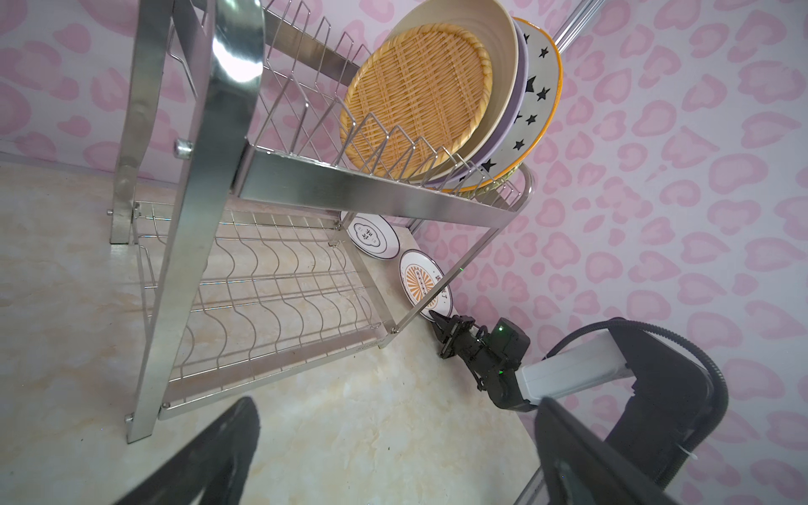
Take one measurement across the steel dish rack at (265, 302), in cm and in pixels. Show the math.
Real span ≈ 54.9 cm
Edge pixels: (112, 221), (510, 221)
Span in the image = 510 - 112 = 398 px
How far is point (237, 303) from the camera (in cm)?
46.5
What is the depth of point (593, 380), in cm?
42.4
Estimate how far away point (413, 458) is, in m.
0.476
